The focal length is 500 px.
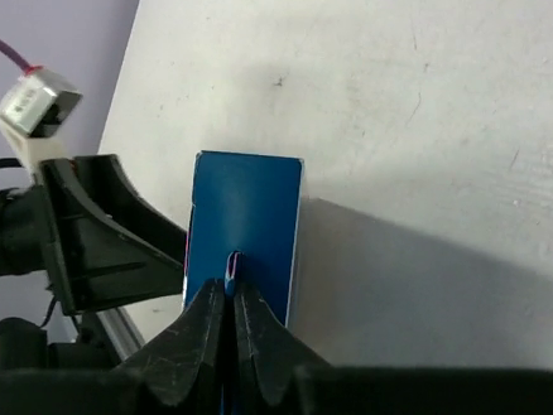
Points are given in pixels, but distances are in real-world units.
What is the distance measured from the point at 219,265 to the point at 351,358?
0.171 metres

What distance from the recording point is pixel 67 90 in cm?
32.8

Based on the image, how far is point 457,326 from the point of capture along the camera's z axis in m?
0.250

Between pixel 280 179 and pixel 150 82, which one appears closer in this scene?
pixel 280 179

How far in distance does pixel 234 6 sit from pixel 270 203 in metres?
0.383

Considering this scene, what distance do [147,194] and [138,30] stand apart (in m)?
0.262

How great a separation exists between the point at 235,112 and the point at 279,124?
0.228ft

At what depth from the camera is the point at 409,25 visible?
1.008 feet

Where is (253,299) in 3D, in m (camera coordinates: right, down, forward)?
(-0.006, 0.022, 0.120)

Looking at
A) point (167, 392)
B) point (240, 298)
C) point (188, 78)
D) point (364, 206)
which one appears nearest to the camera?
point (167, 392)

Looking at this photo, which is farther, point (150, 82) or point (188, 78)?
point (150, 82)

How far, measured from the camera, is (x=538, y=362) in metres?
0.220

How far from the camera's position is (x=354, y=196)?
31.9 centimetres

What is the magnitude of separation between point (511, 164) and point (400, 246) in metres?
0.072

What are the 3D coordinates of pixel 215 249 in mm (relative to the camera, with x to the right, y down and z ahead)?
(-19, 13, 155)

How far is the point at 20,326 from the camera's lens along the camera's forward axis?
50.6 centimetres

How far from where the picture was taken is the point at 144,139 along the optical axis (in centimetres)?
60.1

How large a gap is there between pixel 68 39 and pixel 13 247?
0.486 metres

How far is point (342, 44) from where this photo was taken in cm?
35.1

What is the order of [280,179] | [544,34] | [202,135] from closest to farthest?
[280,179], [544,34], [202,135]

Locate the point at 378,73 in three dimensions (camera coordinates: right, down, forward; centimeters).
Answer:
(6.3, -8.4, 32.1)

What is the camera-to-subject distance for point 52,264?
29.4 cm

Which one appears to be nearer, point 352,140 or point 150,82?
point 352,140
